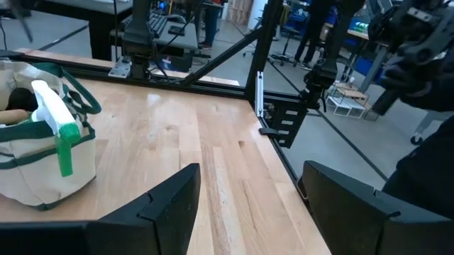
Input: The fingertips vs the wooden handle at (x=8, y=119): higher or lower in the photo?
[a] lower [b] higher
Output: a
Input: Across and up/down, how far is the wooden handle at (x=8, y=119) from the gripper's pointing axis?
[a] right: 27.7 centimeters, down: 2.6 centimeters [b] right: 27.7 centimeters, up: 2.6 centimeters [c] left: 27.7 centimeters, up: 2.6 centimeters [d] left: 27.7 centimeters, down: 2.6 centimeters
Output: d
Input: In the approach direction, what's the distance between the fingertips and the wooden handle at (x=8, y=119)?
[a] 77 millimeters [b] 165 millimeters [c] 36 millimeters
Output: b
